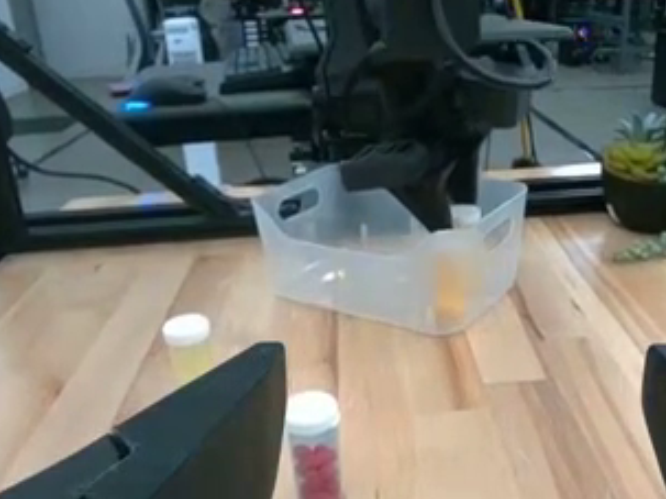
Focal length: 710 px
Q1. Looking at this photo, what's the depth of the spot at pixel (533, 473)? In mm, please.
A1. 369 mm

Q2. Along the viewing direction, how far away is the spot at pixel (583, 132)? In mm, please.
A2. 3739 mm

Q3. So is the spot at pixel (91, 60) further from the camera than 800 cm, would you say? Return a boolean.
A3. False

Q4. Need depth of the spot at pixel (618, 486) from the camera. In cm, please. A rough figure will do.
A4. 35 cm

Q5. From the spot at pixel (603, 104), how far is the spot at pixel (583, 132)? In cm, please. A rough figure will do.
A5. 76 cm

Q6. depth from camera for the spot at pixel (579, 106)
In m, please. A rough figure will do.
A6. 4.32 m

